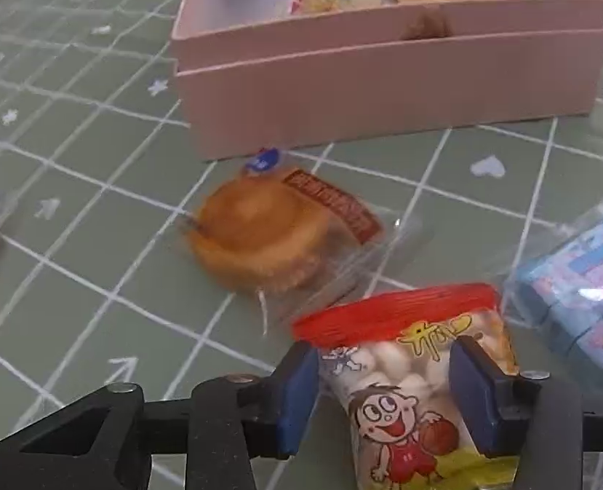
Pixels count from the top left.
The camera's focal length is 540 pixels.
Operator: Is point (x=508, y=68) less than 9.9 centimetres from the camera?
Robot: No
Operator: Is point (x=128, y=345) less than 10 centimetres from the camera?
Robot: No
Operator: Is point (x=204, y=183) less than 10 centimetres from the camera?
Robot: No
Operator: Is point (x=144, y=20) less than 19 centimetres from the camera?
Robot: No
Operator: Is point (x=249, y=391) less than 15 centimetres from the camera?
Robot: Yes
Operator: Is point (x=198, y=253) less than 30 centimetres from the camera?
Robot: Yes
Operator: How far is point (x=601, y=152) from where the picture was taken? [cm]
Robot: 22.9 centimetres
